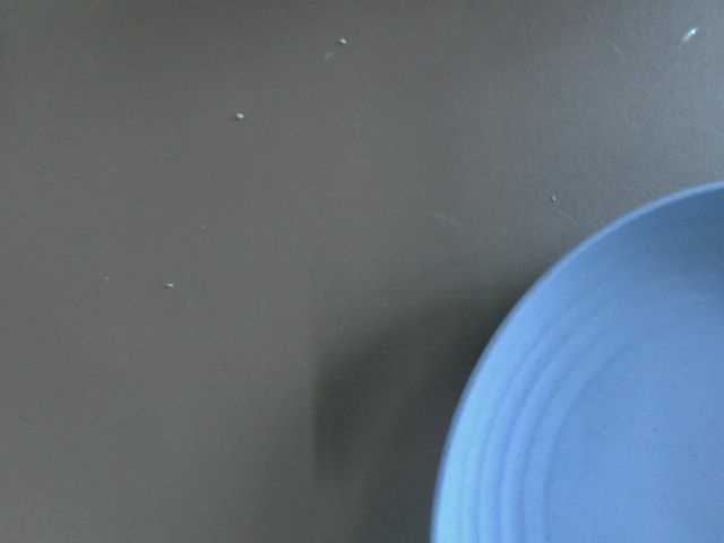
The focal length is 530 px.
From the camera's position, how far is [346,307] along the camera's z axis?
0.185 metres

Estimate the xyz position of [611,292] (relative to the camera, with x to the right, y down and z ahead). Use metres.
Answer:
(0.085, 0.006, 0.180)

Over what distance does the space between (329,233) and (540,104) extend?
9.1 centimetres

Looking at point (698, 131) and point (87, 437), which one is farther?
point (698, 131)

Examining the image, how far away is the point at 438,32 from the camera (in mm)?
191

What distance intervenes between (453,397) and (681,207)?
98mm

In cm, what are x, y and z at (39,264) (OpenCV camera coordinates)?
(-10.9, -0.4, 17.7)

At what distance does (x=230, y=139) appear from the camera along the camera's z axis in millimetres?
183

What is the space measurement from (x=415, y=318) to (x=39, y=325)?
128mm

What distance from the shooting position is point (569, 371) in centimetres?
18.4

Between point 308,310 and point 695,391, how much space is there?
5.64 inches

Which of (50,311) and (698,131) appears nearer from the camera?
(50,311)

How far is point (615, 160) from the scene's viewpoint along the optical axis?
0.640 feet

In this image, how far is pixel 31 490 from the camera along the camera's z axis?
0.174m

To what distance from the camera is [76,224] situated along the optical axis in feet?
0.584

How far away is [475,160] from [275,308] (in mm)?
89

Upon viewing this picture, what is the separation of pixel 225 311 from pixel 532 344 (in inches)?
4.10

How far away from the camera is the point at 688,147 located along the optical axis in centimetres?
19.8

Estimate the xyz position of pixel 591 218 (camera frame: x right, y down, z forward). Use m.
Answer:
(0.084, -0.021, 0.194)

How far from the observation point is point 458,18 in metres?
0.192
